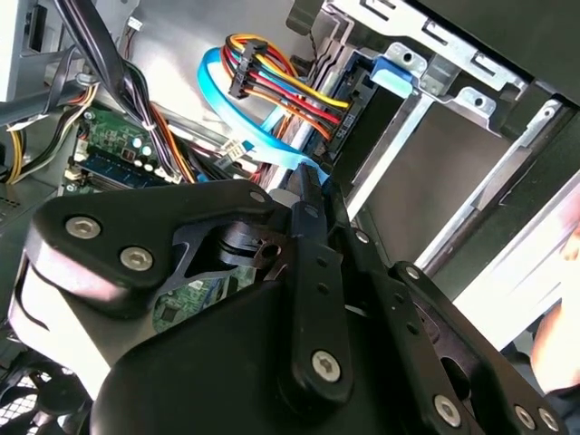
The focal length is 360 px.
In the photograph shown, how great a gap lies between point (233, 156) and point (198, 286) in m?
0.168

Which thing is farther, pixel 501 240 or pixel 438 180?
pixel 438 180

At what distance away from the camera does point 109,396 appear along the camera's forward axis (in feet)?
0.174

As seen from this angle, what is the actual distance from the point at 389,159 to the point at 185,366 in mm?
131

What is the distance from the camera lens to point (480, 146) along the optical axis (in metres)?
0.191

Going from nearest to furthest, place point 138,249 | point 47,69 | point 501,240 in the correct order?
point 138,249 < point 501,240 < point 47,69

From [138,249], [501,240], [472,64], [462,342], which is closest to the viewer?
[138,249]

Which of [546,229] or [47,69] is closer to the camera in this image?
[47,69]

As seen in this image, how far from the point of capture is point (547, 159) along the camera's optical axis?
14.1 cm

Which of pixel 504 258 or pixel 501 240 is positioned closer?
pixel 501 240

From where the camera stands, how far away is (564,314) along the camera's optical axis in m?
0.387

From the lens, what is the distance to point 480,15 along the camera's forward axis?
0.388 ft

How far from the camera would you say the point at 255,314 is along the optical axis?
0.255 ft

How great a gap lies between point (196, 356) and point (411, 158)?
9.74 inches

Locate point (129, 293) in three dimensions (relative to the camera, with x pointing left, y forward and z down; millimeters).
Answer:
(30, 67, 15)

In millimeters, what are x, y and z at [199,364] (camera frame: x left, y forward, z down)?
(15, 62, 26)

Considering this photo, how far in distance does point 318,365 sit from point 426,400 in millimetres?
21

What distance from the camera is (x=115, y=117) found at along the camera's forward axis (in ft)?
0.967

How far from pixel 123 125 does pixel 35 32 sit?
0.289 ft

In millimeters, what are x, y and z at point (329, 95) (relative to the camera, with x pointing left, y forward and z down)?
(-18, 155, -52)

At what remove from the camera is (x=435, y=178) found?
229 mm

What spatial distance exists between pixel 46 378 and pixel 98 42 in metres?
0.304

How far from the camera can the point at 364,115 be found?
6.13 inches
